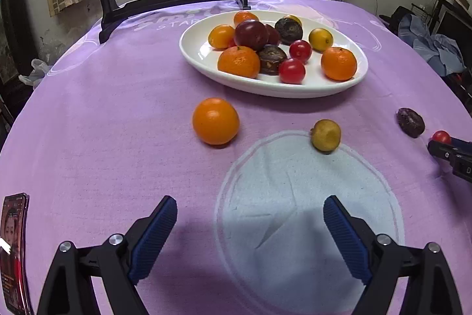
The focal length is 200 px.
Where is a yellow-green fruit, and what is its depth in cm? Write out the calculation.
Location: (326, 135)
Edge pixels: (314, 148), (337, 123)
Size in pixels = sqrt((337 - 314)^2 + (148 - 123)^2) = 34 px
Actual size: about 2.9 cm
Distance from the camera = focal length * actual size / size in pixels = 200 * 2.9 / 34 = 17.1 cm
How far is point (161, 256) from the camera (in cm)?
11.3
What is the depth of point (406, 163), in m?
0.165
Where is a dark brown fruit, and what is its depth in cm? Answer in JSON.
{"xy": [410, 122], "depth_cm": 18.0}
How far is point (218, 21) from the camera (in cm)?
28.5
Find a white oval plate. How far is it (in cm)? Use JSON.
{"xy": [318, 88], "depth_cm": 16.3}
